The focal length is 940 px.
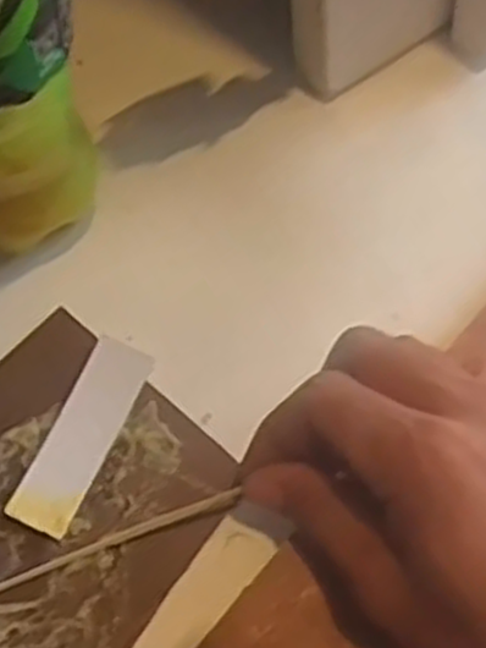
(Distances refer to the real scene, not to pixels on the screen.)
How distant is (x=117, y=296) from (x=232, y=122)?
92 mm

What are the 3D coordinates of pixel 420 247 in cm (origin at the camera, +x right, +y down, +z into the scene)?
(7.4, -3.1, 39.2)

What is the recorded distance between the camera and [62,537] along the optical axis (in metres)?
0.327

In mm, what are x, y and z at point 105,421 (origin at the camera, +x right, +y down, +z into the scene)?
(-51, 36, 347)

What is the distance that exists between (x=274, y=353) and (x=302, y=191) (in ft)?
0.245

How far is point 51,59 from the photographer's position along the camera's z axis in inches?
11.22

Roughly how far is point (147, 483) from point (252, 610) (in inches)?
2.40

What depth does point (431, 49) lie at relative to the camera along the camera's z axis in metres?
0.425

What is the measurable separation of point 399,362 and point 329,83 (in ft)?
0.501

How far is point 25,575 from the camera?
32.4cm

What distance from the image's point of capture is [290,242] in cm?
38.5

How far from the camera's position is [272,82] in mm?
414

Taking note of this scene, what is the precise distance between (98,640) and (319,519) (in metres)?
0.090

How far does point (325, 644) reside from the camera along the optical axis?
12.10 inches

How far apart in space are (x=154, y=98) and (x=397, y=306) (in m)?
0.136

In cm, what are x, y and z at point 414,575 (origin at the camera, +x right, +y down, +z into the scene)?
(5.1, 7.4, 27.0)

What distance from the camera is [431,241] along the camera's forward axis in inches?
15.49

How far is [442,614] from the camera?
0.266 meters
